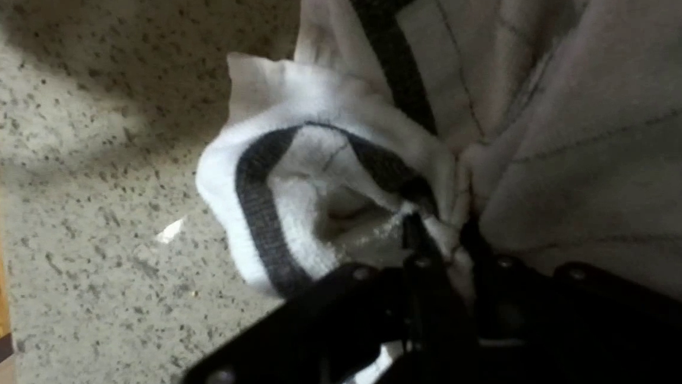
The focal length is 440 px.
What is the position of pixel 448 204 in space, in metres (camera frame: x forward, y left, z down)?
(0.154, -0.038, 0.004)

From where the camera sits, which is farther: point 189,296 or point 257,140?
point 189,296

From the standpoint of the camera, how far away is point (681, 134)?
0.401 ft

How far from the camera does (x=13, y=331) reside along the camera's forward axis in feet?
0.922

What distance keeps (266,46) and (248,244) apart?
79 mm

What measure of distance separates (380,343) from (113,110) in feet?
0.532

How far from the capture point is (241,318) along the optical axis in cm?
22.8

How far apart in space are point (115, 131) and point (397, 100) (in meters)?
0.135

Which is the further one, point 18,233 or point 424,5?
point 18,233

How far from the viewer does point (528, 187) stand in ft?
0.455

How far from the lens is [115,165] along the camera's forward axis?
0.215m

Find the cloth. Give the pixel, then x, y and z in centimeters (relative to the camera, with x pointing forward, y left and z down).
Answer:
[509,124], at (14.8, -5.8, -2.3)

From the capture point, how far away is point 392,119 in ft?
0.510

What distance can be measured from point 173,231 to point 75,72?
84 mm

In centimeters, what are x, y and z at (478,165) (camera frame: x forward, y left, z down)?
(15.3, -4.9, -1.0)

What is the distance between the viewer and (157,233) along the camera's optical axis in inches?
8.76

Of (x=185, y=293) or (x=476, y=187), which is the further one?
(x=185, y=293)

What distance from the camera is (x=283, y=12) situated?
17.0 centimetres
